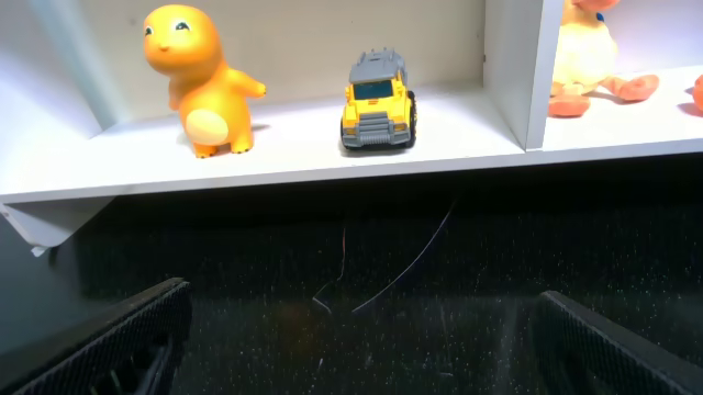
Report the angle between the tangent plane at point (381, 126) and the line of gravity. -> 9 deg
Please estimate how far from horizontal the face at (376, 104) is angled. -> 30 deg
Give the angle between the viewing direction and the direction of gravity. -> 57 deg
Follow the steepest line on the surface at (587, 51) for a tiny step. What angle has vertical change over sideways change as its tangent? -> 71 deg
